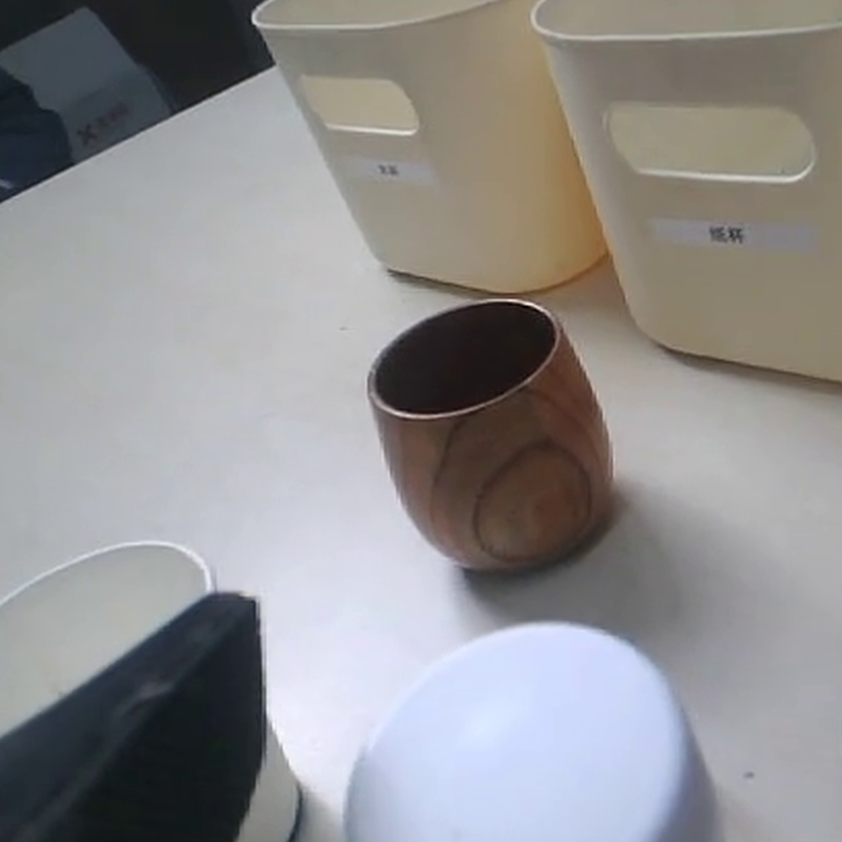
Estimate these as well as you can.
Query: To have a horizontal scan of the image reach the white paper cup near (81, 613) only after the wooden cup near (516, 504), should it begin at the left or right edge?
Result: right
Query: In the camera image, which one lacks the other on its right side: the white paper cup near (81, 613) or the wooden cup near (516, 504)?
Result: the wooden cup
